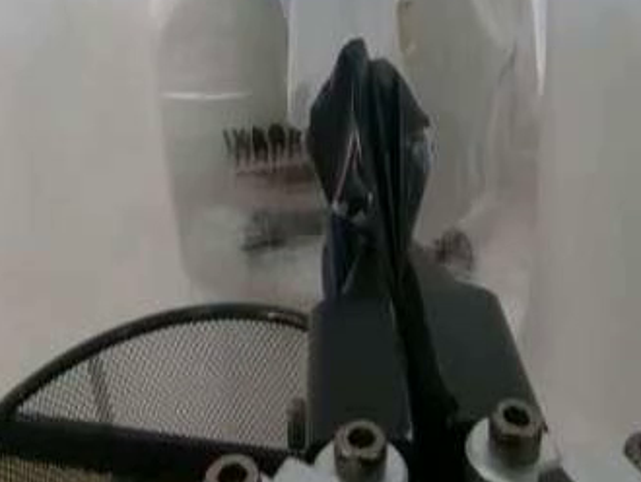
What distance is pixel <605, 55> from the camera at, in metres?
0.474 m.
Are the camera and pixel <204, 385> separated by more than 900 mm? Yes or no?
No.
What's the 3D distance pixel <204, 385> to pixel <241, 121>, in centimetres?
22.5 cm.
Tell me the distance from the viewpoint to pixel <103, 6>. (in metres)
0.557 m.
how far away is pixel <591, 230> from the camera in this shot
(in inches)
20.2 in.
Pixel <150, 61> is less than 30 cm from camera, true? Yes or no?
No.
